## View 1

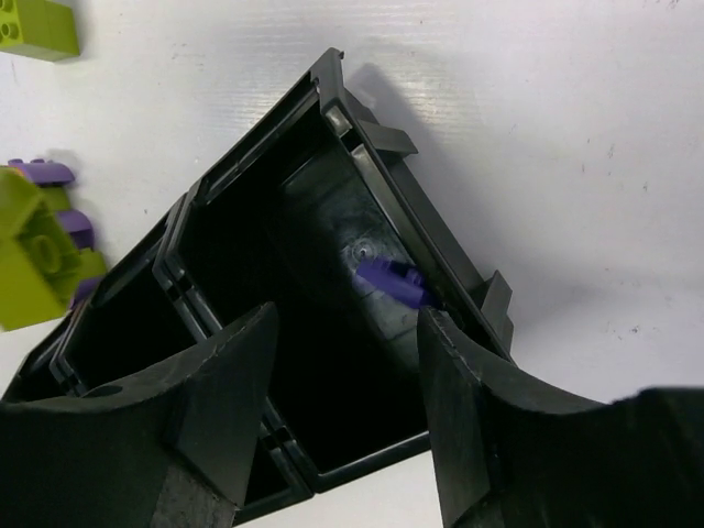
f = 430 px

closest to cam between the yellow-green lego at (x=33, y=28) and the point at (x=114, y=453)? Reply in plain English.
Between the point at (x=114, y=453) and the yellow-green lego at (x=33, y=28), the nearer to the camera turns out to be the point at (x=114, y=453).

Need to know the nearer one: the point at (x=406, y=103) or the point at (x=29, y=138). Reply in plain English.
Of the point at (x=406, y=103) and the point at (x=29, y=138), the shallower in depth is the point at (x=406, y=103).

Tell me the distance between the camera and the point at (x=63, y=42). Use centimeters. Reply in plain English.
Relative to the camera, the point at (x=63, y=42) sits at a depth of 29.5 cm.

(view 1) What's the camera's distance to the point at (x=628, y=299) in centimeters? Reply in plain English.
The depth at the point at (x=628, y=299) is 21.0 cm.

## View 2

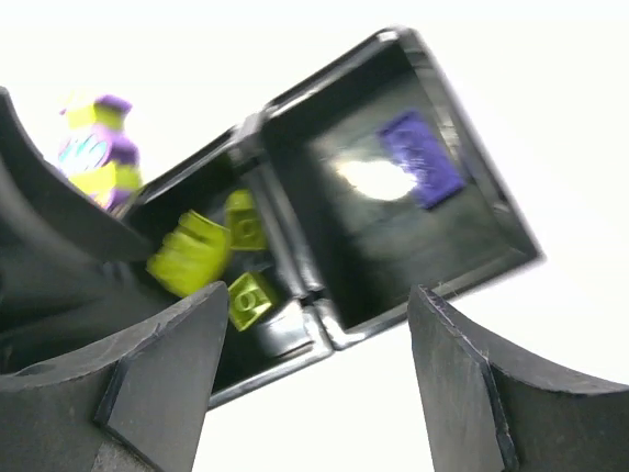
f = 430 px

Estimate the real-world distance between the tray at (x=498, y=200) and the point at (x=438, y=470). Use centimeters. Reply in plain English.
The straight-line distance between the tray at (x=498, y=200) and the point at (x=438, y=470) is 14.4 cm.

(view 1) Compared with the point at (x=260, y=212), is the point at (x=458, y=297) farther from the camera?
no

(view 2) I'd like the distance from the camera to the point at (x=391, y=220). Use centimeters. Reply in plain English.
The distance between the camera and the point at (x=391, y=220) comes out to 30.7 cm.

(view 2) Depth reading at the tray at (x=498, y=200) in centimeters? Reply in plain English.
The distance between the camera and the tray at (x=498, y=200) comes out to 21.1 cm.

